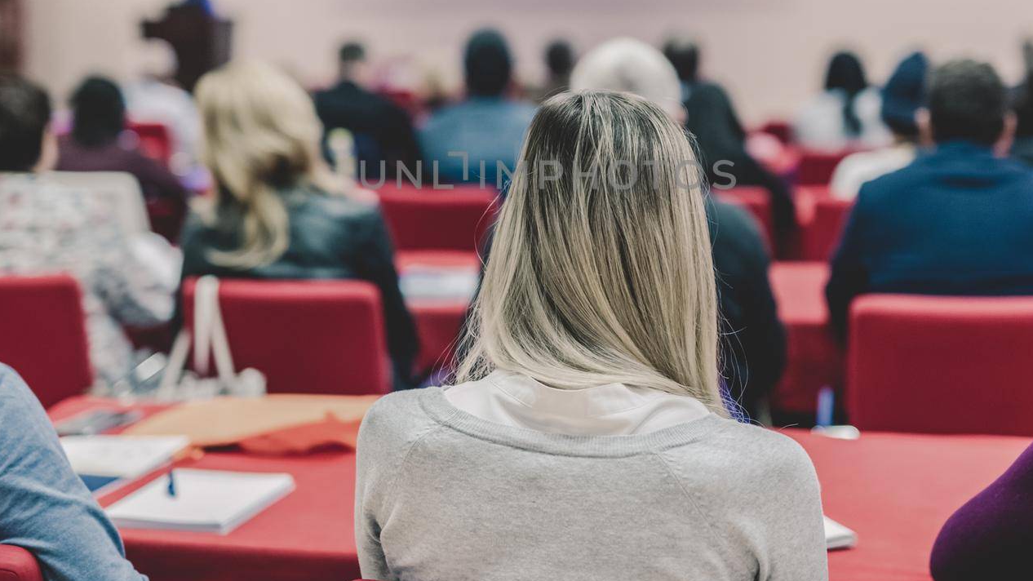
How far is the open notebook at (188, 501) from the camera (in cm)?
172.9
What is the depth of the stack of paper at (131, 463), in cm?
193.6
